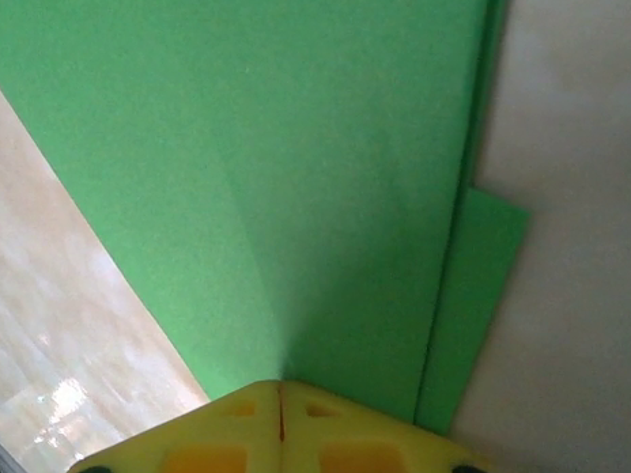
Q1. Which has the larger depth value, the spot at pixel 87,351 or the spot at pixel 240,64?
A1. The spot at pixel 87,351.

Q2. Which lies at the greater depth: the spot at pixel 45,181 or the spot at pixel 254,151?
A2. The spot at pixel 45,181.

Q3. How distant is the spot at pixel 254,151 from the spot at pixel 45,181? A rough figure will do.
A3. 3 in.

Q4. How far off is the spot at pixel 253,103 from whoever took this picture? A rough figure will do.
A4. 3 in.

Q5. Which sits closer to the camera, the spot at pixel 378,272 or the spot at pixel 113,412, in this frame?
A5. The spot at pixel 378,272.

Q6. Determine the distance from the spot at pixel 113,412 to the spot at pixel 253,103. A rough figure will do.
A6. 5 in.

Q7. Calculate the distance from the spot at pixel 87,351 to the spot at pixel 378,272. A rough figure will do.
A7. 4 in.

